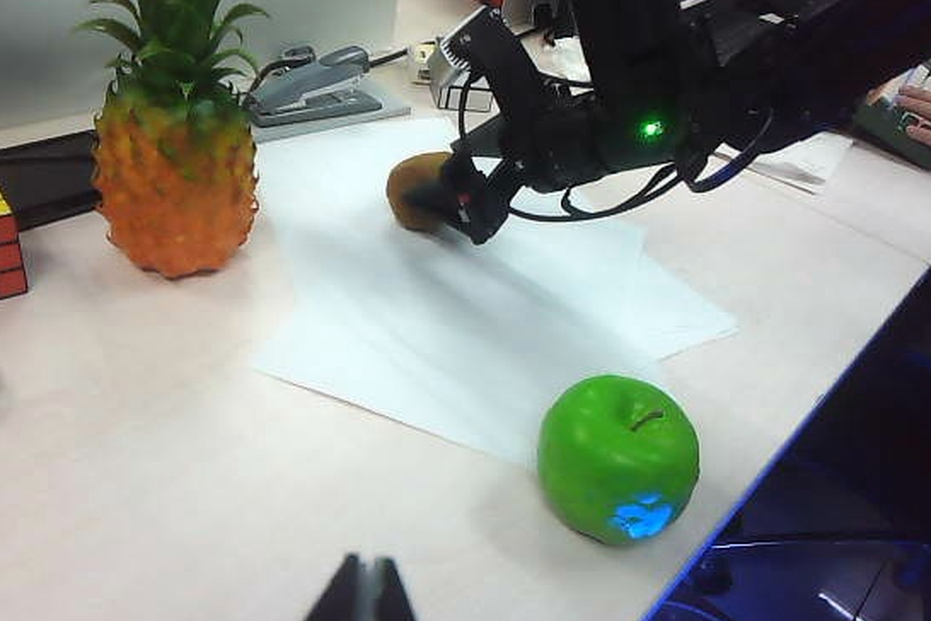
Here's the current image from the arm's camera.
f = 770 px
Operator: Is the tool tip closer to the green apple near (618, 466) or the pineapple near (174, 176)?
Robot: the green apple
